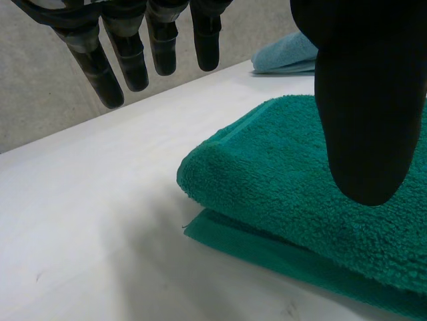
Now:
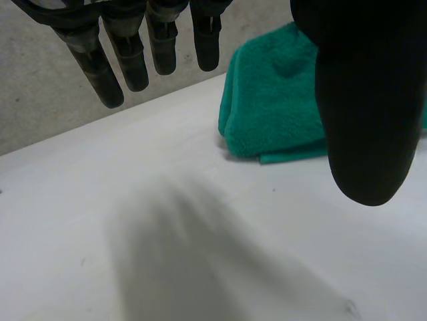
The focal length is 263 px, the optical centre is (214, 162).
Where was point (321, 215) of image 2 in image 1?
hidden
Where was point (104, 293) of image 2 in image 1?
[56, 308]
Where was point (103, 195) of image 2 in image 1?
[66, 206]
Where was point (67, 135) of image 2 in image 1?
[37, 144]
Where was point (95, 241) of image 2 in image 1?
[53, 255]
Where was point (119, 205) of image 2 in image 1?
[82, 216]
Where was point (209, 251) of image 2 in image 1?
[165, 260]
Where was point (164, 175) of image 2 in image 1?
[129, 183]
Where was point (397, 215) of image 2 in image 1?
hidden
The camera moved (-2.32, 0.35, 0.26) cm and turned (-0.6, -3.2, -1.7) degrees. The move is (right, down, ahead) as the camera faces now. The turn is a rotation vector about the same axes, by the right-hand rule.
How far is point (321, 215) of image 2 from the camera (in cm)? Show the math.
In image 1: hidden, so can't triangulate
Estimated depth ≈ 19.1 cm
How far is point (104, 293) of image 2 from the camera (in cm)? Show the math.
In image 1: (56, 308)
Lens distortion: small
Without the rotation = (56, 308) rotated by (0.6, 3.2, 1.7) degrees = (72, 296)
Parallax in x = 72 - 104 = -32 px
Pixels from centre = 72 - 214 = -142 px
Depth = (focal length · move right - pixels from centre · move ahead) / parallax = (263 · (-2.32) - (-142) · 0.26) / (-32) = (-610.16 - (-36.92)) / (-32) = -573.24 / (-32) = 17.9 cm
